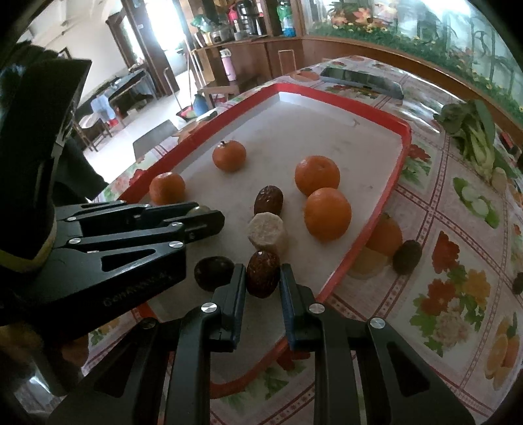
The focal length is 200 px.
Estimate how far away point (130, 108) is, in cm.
274.3
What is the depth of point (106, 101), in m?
1.975
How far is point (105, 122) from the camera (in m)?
2.321
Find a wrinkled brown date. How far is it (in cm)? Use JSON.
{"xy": [262, 280], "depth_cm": 11.1}
